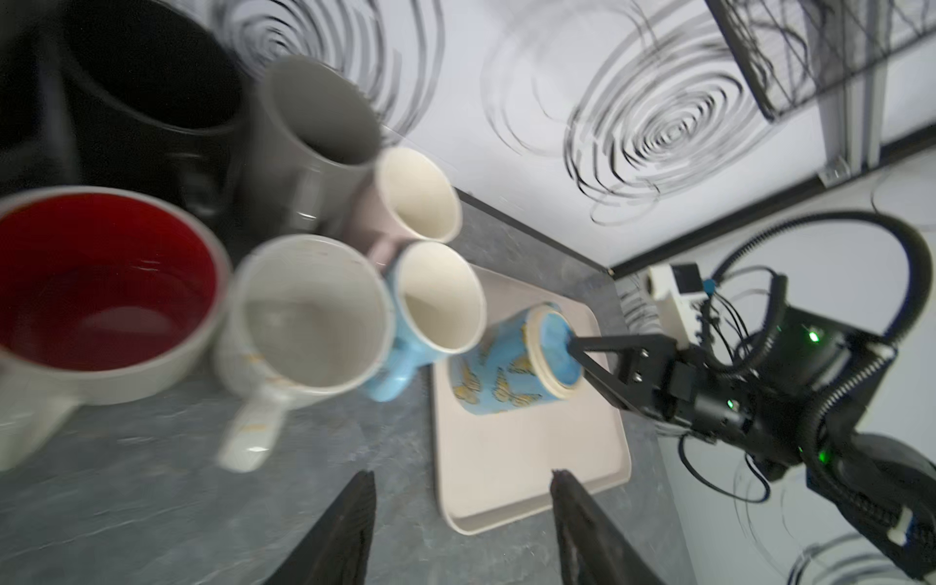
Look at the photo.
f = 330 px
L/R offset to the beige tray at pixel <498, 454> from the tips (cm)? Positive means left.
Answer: -4.1
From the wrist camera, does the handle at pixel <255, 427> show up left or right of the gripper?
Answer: left
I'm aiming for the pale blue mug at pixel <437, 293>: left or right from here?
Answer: left
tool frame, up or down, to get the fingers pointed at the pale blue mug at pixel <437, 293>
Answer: down
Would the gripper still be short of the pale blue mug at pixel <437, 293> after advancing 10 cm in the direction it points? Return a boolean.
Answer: true
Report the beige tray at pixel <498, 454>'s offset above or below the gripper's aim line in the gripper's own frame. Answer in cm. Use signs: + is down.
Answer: 21.8
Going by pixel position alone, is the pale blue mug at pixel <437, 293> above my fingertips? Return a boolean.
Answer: true
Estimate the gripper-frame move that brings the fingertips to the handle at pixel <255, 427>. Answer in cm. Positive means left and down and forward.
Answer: 9.8, 3.4, 5.3
